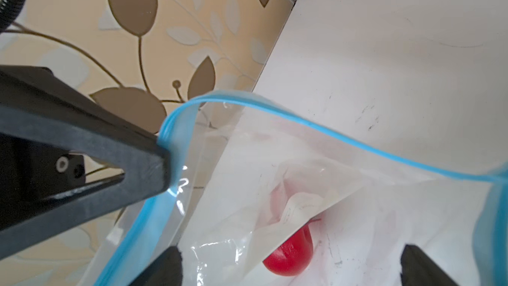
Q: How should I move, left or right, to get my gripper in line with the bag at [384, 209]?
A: right
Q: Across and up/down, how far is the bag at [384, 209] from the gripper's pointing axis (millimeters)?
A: 113mm to the right, 143mm down
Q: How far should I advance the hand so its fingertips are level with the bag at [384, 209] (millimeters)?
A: about 162mm
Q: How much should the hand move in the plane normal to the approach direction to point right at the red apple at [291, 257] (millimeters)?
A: 2mm to the right, 169mm down
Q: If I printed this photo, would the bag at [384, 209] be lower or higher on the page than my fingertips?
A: higher
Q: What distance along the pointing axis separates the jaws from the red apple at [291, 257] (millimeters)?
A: about 124mm
